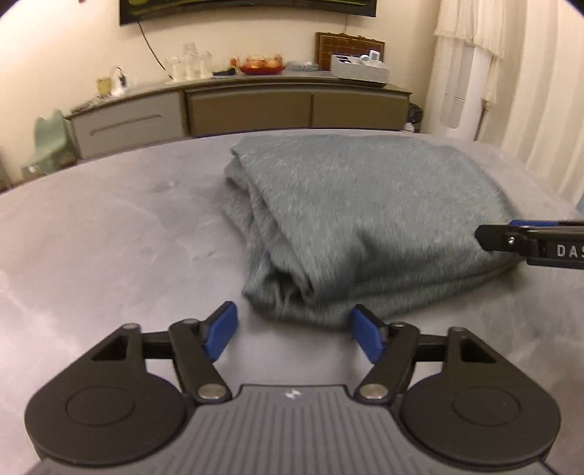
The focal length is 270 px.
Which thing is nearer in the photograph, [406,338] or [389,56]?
[406,338]

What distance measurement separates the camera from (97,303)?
13.5 centimetres

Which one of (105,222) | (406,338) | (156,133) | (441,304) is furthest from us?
(156,133)

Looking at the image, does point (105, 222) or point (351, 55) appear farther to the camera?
point (351, 55)

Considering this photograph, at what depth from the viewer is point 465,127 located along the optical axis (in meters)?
1.248

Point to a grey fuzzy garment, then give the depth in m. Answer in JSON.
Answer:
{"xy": [358, 222], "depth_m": 0.155}

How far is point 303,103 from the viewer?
1068 mm

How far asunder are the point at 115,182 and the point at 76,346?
199mm

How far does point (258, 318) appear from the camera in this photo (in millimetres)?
140

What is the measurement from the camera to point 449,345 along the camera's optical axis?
0.251 feet

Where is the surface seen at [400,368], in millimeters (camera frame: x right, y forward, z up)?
(30, 70, -34)

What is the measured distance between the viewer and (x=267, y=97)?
40.31 inches

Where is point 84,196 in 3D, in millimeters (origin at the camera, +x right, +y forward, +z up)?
(-225, 225, 56)

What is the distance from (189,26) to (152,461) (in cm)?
159.5

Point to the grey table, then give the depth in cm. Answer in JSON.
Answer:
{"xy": [110, 237], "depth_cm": 18.0}

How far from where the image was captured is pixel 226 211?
207 mm

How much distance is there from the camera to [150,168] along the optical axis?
266 mm

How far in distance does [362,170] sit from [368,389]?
173 millimetres

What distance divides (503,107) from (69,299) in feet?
6.281
